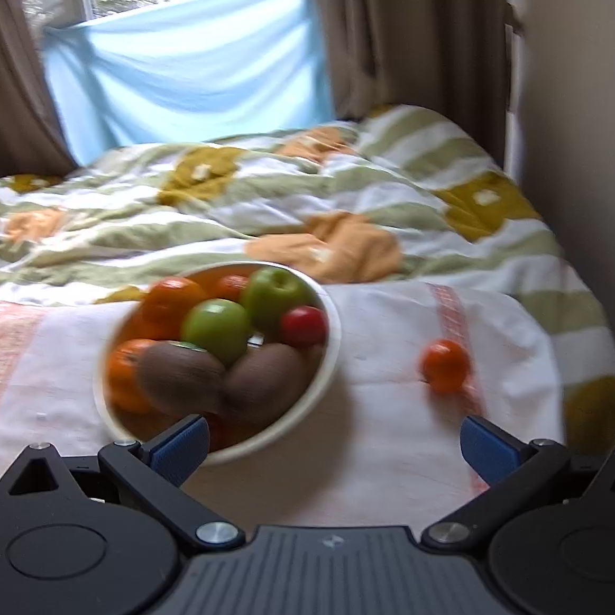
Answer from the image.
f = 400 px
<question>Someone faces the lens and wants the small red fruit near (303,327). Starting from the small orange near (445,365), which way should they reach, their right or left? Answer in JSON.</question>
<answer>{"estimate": "right"}</answer>
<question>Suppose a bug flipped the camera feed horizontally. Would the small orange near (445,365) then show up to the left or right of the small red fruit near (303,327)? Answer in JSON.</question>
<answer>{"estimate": "left"}</answer>
